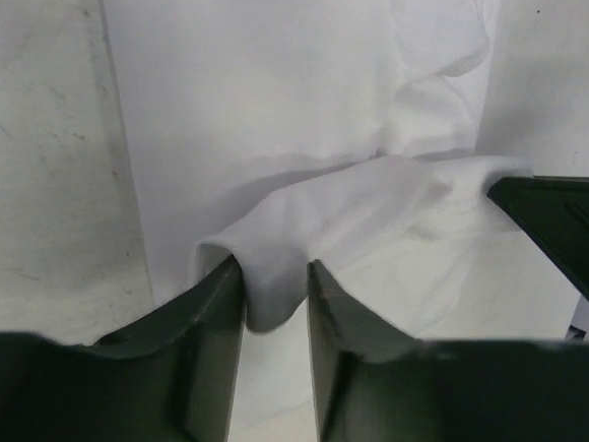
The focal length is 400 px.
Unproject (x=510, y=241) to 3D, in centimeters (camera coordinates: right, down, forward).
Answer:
(20.2, 1.9, 37.5)

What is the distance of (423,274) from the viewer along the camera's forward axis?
29.8 cm

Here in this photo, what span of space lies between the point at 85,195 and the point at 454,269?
0.905 ft

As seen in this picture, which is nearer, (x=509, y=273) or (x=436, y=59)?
(x=436, y=59)

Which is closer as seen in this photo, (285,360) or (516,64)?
(285,360)

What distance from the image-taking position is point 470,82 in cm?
25.4

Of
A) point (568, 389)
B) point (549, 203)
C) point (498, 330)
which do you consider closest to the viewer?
point (568, 389)

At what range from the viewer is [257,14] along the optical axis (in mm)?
157

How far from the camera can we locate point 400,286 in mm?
284

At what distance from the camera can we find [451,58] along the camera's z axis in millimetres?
230

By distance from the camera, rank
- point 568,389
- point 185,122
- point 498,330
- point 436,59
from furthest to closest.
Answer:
point 498,330
point 436,59
point 185,122
point 568,389

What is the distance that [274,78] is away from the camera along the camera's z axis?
0.17m

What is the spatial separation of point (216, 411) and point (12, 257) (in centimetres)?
9.6

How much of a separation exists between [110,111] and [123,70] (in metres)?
0.01

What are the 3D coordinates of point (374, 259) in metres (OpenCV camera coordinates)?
(0.050, 0.024, 0.254)

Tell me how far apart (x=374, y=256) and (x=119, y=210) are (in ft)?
0.51

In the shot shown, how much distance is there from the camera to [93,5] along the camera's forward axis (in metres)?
0.13

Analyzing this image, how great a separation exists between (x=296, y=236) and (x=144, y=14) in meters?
0.10

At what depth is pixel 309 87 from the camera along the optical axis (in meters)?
0.18

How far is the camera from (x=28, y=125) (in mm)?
126

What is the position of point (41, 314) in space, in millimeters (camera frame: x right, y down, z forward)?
(-96, 35, 148)

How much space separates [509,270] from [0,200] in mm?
414

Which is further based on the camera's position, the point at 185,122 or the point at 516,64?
the point at 516,64
